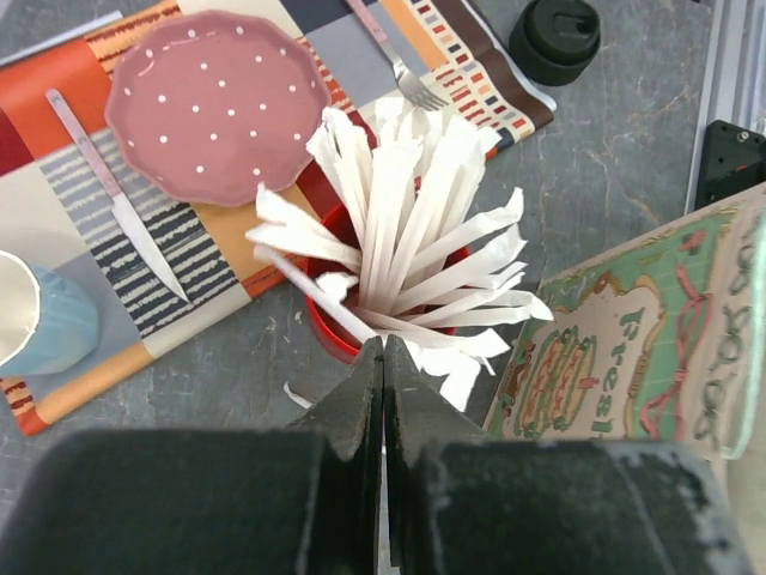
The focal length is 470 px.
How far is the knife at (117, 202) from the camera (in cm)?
43.3
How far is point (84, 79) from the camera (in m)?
0.43
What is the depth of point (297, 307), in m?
0.42
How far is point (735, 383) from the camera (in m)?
0.18
